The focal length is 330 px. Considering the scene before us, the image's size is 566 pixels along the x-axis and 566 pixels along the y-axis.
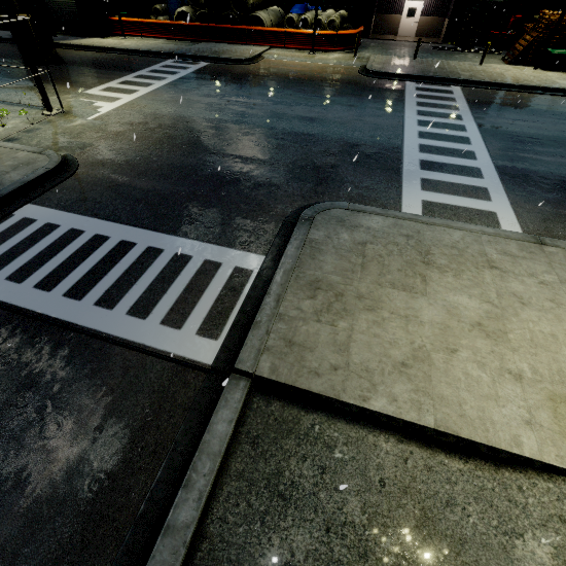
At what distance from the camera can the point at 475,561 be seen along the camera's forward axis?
152 inches

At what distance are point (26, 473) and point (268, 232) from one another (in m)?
6.01

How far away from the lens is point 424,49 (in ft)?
84.5

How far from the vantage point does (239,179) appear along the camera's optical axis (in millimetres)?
9671

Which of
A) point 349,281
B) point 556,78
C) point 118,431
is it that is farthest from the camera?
point 556,78

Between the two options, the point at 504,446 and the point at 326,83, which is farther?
the point at 326,83

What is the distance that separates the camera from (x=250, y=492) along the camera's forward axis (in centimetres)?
423

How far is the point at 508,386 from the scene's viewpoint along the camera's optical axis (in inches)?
199

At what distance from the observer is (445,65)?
69.4ft

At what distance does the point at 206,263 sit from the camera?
6.94m

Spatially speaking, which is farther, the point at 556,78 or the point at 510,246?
the point at 556,78

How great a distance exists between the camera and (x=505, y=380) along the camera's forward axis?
16.8ft

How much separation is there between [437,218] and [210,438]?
705 centimetres

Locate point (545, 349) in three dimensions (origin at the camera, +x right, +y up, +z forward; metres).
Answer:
(4.19, -1.05, 5.57)

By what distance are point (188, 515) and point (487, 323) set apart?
5379 millimetres

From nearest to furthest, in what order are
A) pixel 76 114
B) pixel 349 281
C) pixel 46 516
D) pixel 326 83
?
pixel 46 516
pixel 349 281
pixel 76 114
pixel 326 83

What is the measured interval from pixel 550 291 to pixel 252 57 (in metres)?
22.2

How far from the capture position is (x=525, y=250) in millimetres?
7452

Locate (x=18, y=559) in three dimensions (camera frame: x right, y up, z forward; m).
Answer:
(-2.84, -2.94, 3.44)

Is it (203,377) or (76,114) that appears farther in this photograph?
(76,114)

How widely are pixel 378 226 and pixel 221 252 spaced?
12.1 feet

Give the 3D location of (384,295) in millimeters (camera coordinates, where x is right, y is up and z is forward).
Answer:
(1845, -227, 6209)

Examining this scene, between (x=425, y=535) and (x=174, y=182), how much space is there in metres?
9.29
